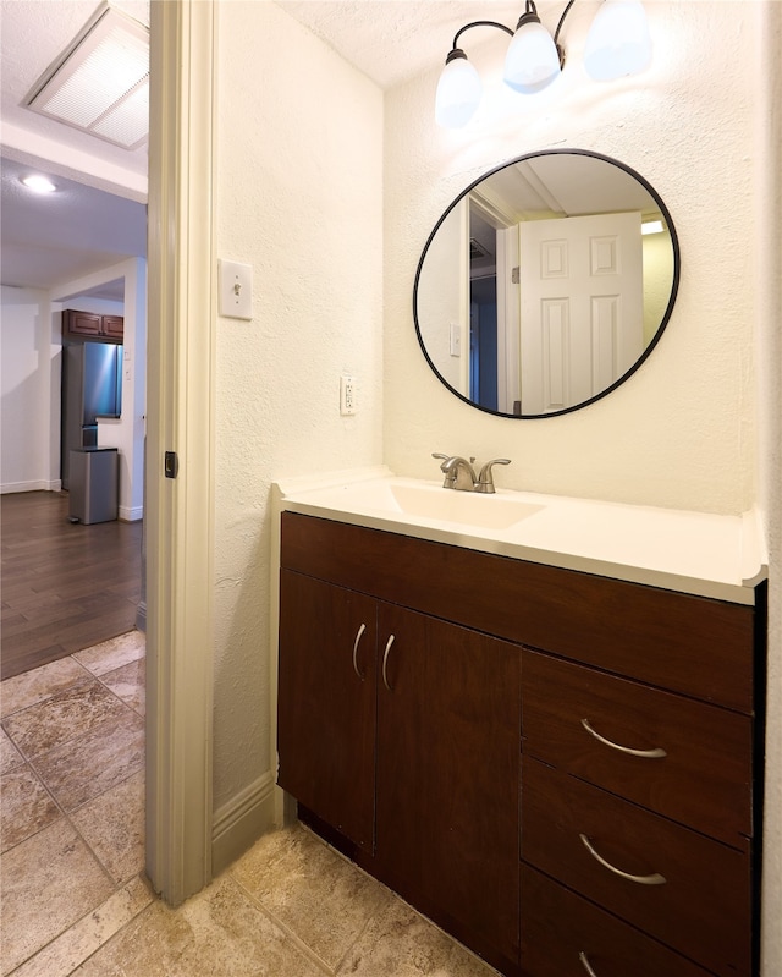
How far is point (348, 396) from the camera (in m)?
1.482
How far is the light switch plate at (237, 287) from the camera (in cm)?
113.2
